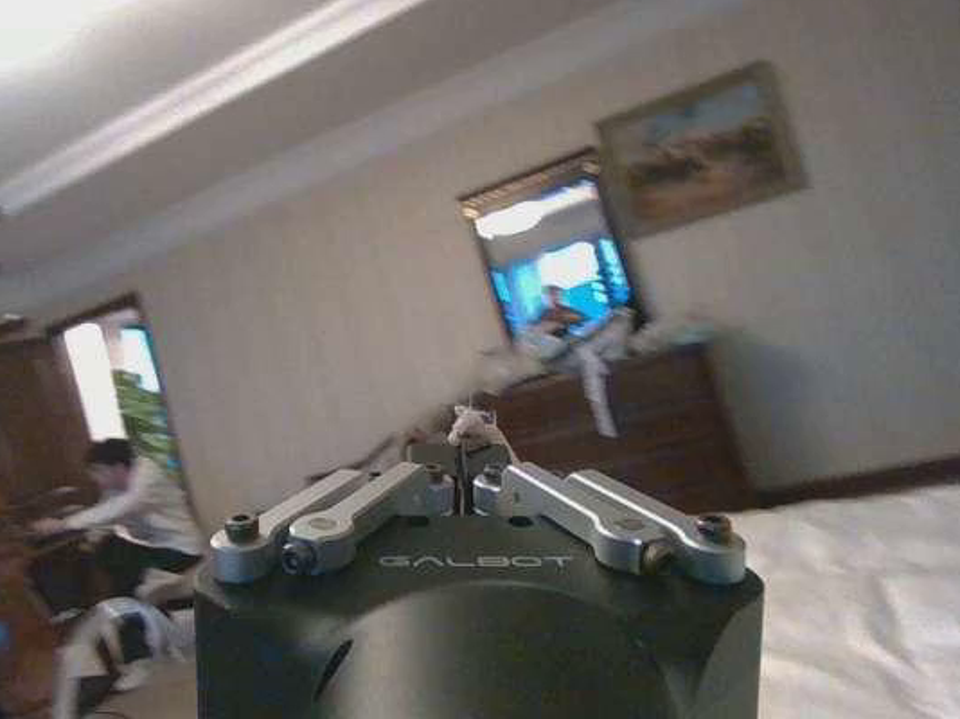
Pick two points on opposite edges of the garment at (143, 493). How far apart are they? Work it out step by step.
Physical span ≈ 41.8 cm
Edge pixels: (132, 541), (151, 460)
Span in pixels = √((151 − 132)² + (541 − 460)²) = 83 px
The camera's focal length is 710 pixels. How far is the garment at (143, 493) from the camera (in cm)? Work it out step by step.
Depth = focal length × physical span / span in pixels = 710 × 41.8 / 83 = 357.6 cm
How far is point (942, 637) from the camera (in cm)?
91.4
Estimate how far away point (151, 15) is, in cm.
253.2
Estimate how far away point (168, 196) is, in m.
4.197
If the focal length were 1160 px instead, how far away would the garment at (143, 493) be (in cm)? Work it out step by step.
Depth = focal length × physical span / span in pixels = 1160 × 41.8 / 83 = 584.2 cm
